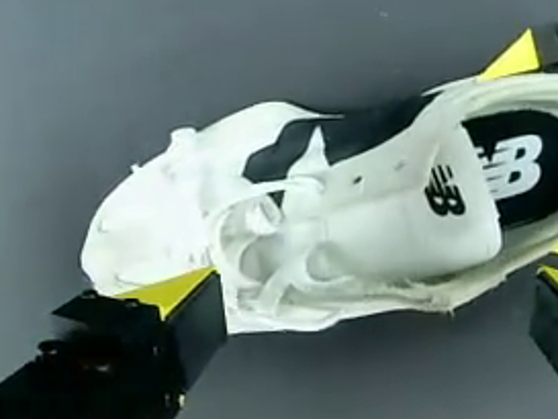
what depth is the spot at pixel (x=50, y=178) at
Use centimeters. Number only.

26.7

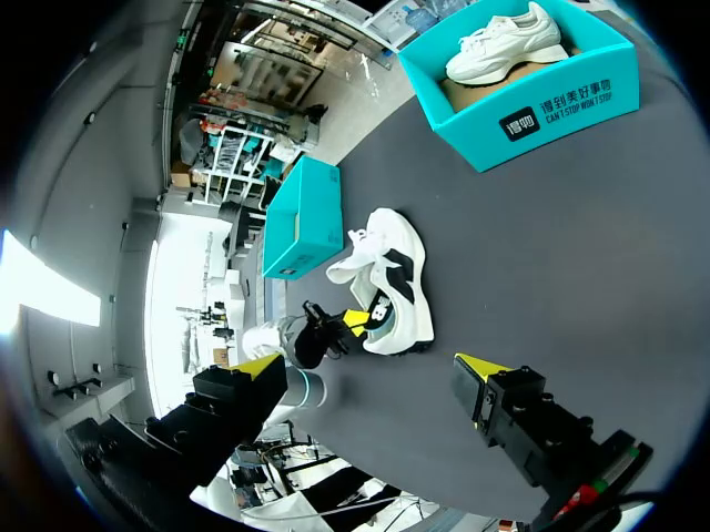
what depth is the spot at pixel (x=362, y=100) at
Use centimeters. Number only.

218.4

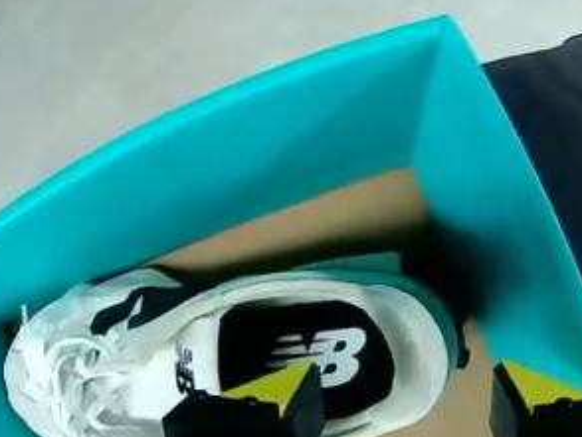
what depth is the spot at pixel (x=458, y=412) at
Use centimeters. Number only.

21.7

